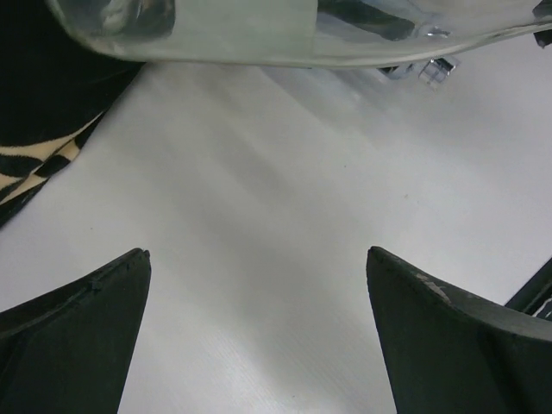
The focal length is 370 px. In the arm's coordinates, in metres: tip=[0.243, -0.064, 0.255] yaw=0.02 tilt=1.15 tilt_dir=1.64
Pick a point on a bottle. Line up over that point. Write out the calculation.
Bottle: at (248, 34)
Spot straight below the gripper: (283, 286)
Error right in the image: about -0.005 m
Error up in the image: about 0.109 m
Image right, in the arm's axes = (cos(yaw), sin(yaw)) = (cos(0.02), sin(0.02)) = (1.000, 0.020)
Image up, in the arm's axes = (-sin(yaw), cos(yaw)) = (-0.020, 1.000)
Move = error right * image right + error up * image up = -0.005 * (1.000, 0.020) + 0.109 * (-0.020, 1.000) = (-0.007, 0.109) m
Goal = tip + move = (0.243, -0.064) + (-0.007, 0.109) = (0.236, 0.045) m
Distance to move = sqrt((-0.007)^2 + 0.109^2) = 0.109 m
Lined up before the move (within 0.02 m)? 0.109 >= 0.02, so no
